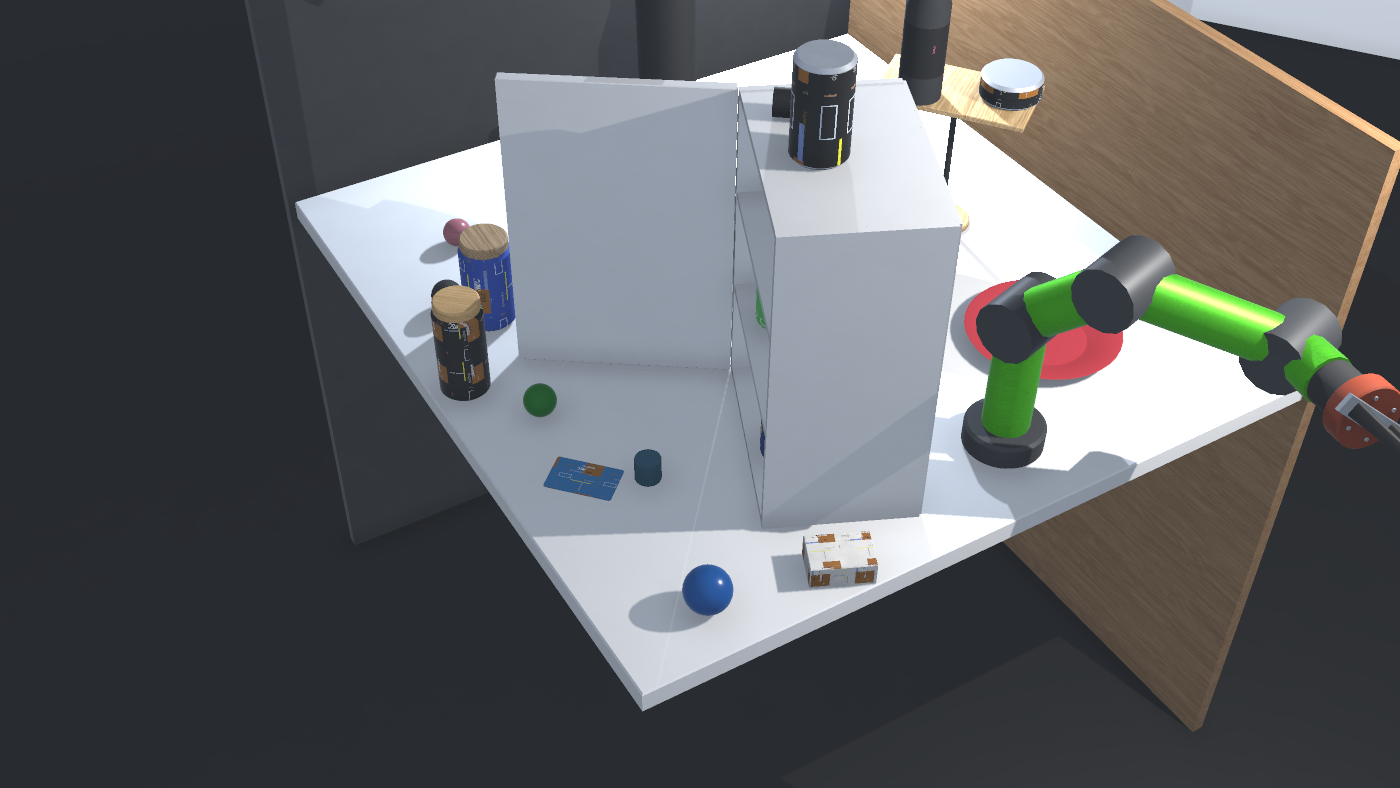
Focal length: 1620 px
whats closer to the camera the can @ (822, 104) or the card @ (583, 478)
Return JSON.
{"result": "can"}
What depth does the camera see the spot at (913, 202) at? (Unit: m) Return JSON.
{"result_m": 1.67}
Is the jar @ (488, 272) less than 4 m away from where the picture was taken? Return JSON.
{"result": true}
